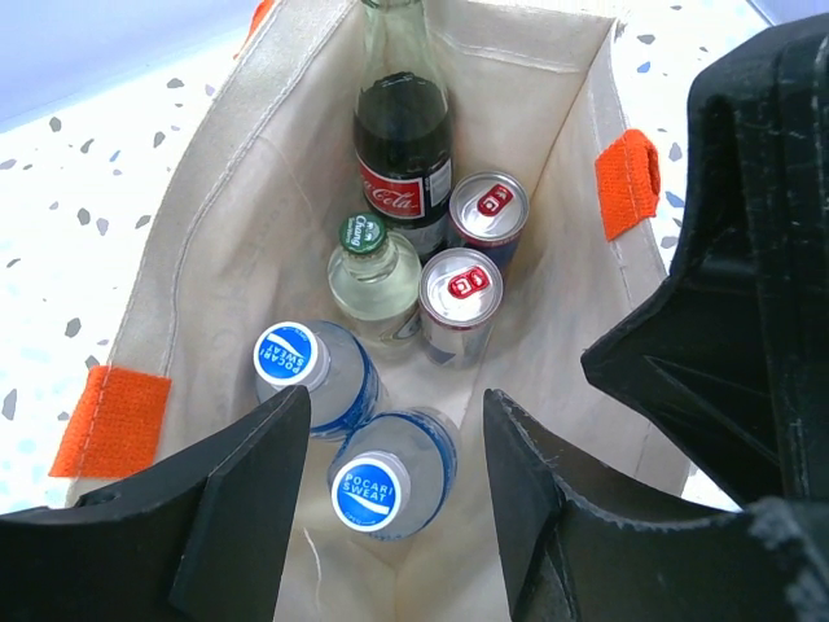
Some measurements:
How far left or right of the fingertips is the green-capped bottle (meters)? Reply in plain English.
Answer:
Best guess: 0.018 m to the left.
Which direction and how far sideways to align the fingertips with the bag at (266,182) (meters)? Reply in plain English.
Answer:
For the bag: 0.069 m to the left.
Give the along-axis distance from the fingertip plane to the green-capped bottle. (Unit: meters) Reply in plain English.
Answer:
0.141 m forward.
